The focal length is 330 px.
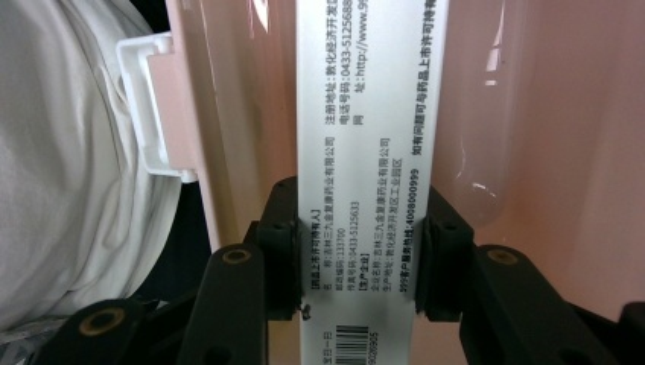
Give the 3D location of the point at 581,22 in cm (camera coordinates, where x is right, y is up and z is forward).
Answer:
(12.1, 7.5, 15.2)

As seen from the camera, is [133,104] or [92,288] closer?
[133,104]

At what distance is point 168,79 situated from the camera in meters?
0.09

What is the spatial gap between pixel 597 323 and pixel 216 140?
0.337 feet

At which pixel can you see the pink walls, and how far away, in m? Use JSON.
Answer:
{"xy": [546, 152], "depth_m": 0.179}

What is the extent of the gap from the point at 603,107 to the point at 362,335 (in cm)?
14.2

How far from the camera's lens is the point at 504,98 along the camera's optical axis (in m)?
0.20

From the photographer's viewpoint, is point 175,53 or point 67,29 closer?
point 175,53

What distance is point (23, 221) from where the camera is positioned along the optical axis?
21.7 centimetres

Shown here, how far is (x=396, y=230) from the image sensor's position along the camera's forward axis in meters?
0.08

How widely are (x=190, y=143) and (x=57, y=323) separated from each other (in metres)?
0.33

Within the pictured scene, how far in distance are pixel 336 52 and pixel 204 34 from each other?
0.06 metres

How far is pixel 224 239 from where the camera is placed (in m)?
0.10

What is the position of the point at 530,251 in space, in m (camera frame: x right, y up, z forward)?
(0.118, -0.039, 0.186)

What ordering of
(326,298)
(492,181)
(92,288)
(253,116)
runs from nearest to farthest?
(326,298)
(253,116)
(492,181)
(92,288)

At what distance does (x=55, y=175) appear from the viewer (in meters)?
0.23

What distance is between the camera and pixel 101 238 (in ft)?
0.91

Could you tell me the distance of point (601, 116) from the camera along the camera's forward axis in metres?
0.14
